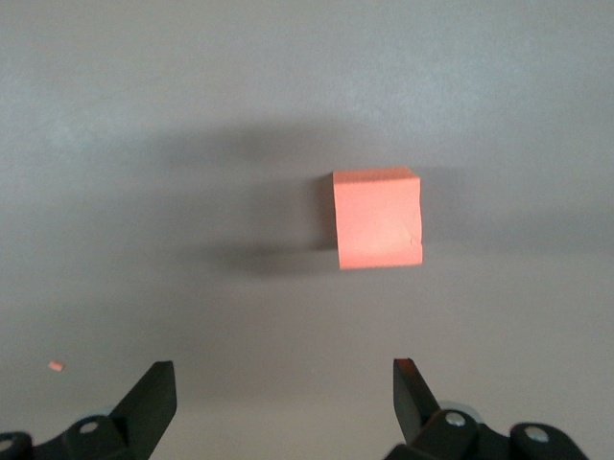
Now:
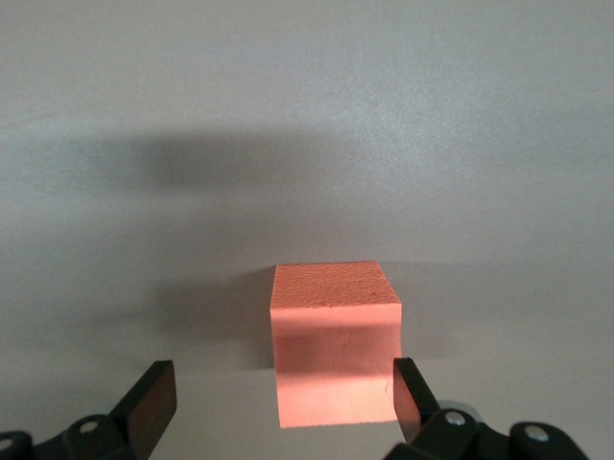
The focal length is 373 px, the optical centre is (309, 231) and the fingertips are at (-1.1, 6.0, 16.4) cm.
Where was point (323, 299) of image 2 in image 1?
[367, 179]
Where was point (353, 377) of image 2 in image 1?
[388, 231]
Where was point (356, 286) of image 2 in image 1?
[390, 174]
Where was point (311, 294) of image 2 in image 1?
[359, 178]
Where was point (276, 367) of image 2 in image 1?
[337, 225]
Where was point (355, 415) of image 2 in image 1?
[390, 259]
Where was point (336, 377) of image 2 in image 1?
[376, 230]
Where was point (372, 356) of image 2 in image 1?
[401, 216]
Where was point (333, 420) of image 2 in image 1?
[375, 262]
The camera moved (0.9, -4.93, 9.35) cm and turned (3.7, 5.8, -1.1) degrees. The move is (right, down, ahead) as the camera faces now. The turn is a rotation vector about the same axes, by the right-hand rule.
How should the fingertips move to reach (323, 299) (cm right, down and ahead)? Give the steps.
Same point in image 1: (367, 179)
Lens distortion: small
Without the rotation = (367, 179) rotated by (-3.7, -5.8, 1.1) degrees = (329, 205)
Shift in y = 205 − 299 = -94 px
Pixels from centre = 205 − 231 = -26 px
Depth = (focal length × move down − pixels from centre × move ahead) ÷ shift = (373 × (-4.93) − (-26) × 9.35) ÷ (-94) = (-1838.89 − (-243.1)) ÷ (-94) = -1595.79 ÷ (-94) = 17.0 cm
Right of the camera = (x − centre x) × depth ÷ focal length = (323 − 309) × 17.0 ÷ 373 = 0.6 cm
Down from the camera = (y − centre y) × depth ÷ focal length = (299 − 231) × 17.0 ÷ 373 = 3.1 cm
From the fingertips = (right, down, depth) − fingertips = (0.6, 3.1, 17.0) − (-1.1, 6.0, 16.4) = (1.7, -2.9, 0.6) cm
Is that point where the fingertips would close? no
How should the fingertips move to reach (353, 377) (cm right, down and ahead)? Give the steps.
Same point in image 1: (388, 231)
Lens distortion: small
Without the rotation = (388, 231) rotated by (-3.7, -5.8, 1.1) degrees = (349, 256)
Shift in y = 256 − 377 = -121 px
Pixels from centre = 256 − 231 = 25 px
Depth = (focal length × move down − pixels from centre × move ahead) ÷ shift = (373 × (-4.93) − 25 × 9.35) ÷ (-121) = (-1838.89 − 233.75) ÷ (-121) = -2072.64 ÷ (-121) = 17.1 cm
Right of the camera = (x − centre x) × depth ÷ focal length = (353 − 309) × 17.1 ÷ 373 = 2.0 cm
Down from the camera = (y − centre y) × depth ÷ focal length = (377 − 231) × 17.1 ÷ 373 = 6.7 cm
From the fingertips = (right, down, depth) − fingertips = (2.0, 6.7, 17.1) − (-1.1, 6.0, 16.4) = (3.1, 0.7, 0.7) cm
Is that point where the fingertips would close? maybe
